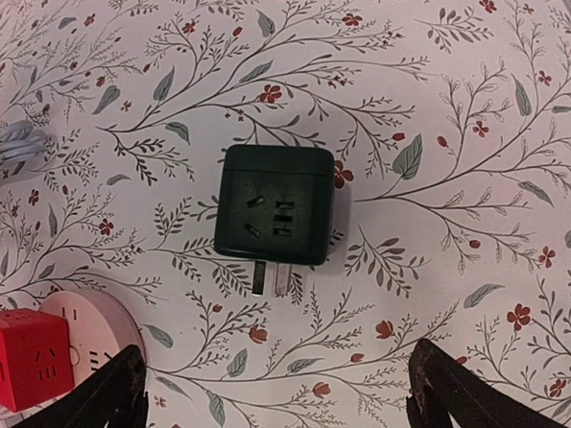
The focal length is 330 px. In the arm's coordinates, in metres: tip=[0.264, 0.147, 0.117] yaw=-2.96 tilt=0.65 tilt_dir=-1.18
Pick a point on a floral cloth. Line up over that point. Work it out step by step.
Floral cloth: pixel (430, 75)
Going straight down, the gripper lands at: (303, 312)
Offset right in the picture ≈ 0.100 m
Offset up in the picture ≈ 0.158 m
Picture right, in the arm's axes = (cos(yaw), sin(yaw)) = (cos(-2.96), sin(-2.96)) = (-0.984, -0.181)
Picture up, in the arm's axes = (-sin(yaw), cos(yaw)) = (0.181, -0.984)
Move = offset right * picture right + offset up * picture up = 0.100 * (-0.984, -0.181) + 0.158 * (0.181, -0.984) = (-0.070, -0.174) m
New position = tip + move = (0.264, 0.147) + (-0.070, -0.174) = (0.194, -0.027) m
Distance to move = sqrt((-0.070)^2 + (-0.174)^2) = 0.188 m
Lined up already (within 0.02 m)? 0.188 >= 0.02, so no
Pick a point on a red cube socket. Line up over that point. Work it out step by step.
Red cube socket: pixel (25, 341)
Going straight down, the gripper lands at: (303, 312)
Offset right in the picture ≈ -0.172 m
Offset up in the picture ≈ -0.024 m
Picture right, in the arm's axes = (cos(yaw), sin(yaw)) = (cos(-2.96), sin(-2.96)) = (-0.984, -0.181)
Picture up, in the arm's axes = (-sin(yaw), cos(yaw)) = (0.181, -0.984)
Move = offset right * picture right + offset up * picture up = -0.172 * (-0.984, -0.181) + (-0.024) * (0.181, -0.984) = (0.165, 0.055) m
New position = tip + move = (0.264, 0.147) + (0.165, 0.055) = (0.429, 0.202) m
Distance to move = sqrt(0.165^2 + 0.055^2) = 0.174 m
Lined up already (within 0.02 m)? 0.174 >= 0.02, so no
